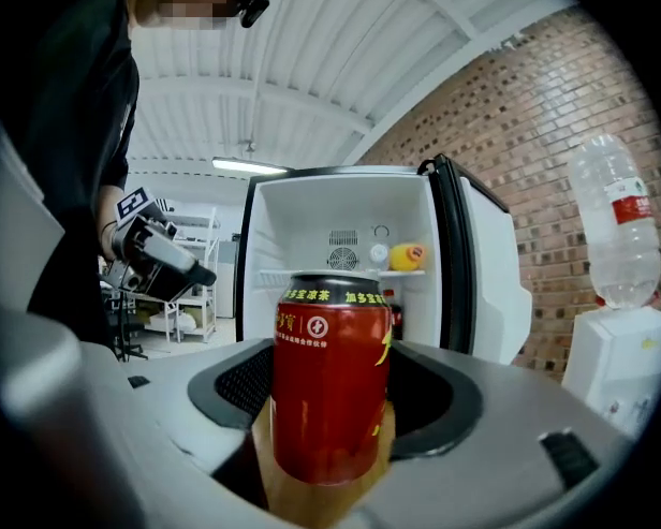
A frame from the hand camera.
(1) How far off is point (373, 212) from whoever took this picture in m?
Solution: Roughly 0.457 meters
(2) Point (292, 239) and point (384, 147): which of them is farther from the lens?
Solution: Point (384, 147)
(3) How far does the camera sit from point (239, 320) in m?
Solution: Roughly 0.311 meters
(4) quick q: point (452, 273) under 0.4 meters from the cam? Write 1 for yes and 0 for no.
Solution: 1
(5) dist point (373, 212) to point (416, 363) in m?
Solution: Roughly 0.446 meters
